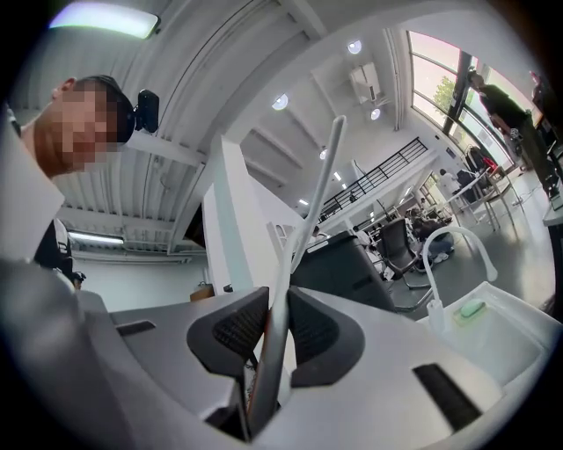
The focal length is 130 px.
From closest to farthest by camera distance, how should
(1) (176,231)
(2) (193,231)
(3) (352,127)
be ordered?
1. (1) (176,231)
2. (2) (193,231)
3. (3) (352,127)

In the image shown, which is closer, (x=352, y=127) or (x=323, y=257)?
(x=323, y=257)

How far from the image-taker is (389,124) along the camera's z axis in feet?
12.521

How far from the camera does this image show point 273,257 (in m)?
0.800

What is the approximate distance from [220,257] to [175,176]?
1.334 meters

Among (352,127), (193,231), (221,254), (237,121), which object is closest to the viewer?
(237,121)

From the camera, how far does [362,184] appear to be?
533.7 centimetres

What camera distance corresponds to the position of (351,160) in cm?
536.7

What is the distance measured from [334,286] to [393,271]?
1.009m

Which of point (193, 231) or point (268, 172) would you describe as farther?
point (268, 172)

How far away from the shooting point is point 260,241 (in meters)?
0.798

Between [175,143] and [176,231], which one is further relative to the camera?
[176,231]

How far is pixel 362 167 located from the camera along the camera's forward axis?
5.073m

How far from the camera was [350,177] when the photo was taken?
5840mm

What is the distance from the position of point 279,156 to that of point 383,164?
444.0 cm

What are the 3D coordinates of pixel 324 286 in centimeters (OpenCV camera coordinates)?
(24.9, 38.3, 71.7)

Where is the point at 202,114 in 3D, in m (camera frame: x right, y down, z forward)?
(-0.839, -1.142, 1.053)

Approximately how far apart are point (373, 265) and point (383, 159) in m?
5.919

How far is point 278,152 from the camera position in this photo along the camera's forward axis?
488.9cm

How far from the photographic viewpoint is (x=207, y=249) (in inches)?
58.56

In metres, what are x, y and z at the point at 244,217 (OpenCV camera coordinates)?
(-0.232, -0.028, 0.797)

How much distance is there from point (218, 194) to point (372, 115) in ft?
19.743

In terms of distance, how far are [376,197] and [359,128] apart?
9.780 feet
